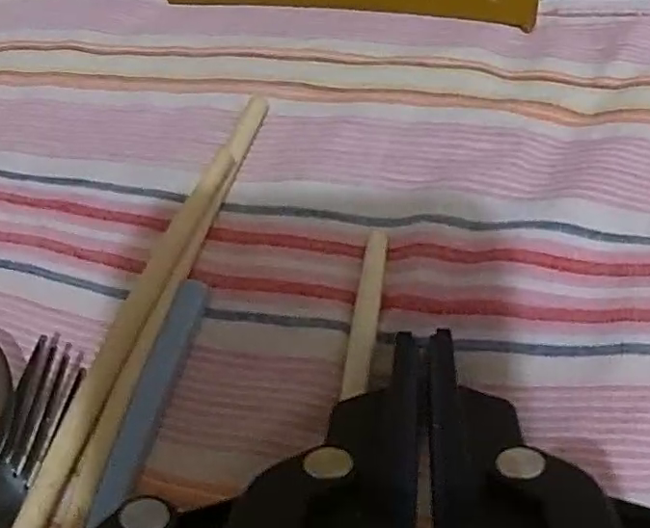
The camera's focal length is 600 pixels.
[INFO] lens-to-spot at [512, 522] distance: 2.9 inches
[INFO] lens-to-spot at [591, 174] distance: 5.7 inches
[INFO] the spot at [373, 371] distance to camera: 5.0 inches
[INFO] camera-to-spot at [55, 517] distance: 4.6 inches
[INFO] the spot at [645, 112] observed depth: 6.1 inches
[INFO] camera range to the spot at [505, 185]: 5.8 inches
[INFO] the spot at [316, 10] camera distance: 8.2 inches
